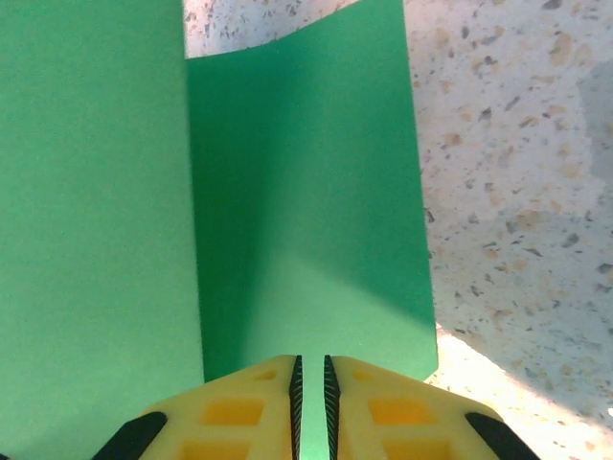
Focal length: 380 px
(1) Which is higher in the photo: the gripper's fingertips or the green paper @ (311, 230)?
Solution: The green paper @ (311, 230).
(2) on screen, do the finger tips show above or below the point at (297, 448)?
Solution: Above.
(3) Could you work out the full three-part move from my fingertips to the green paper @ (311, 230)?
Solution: 0 mm to the left; 23 mm up; 35 mm forward.
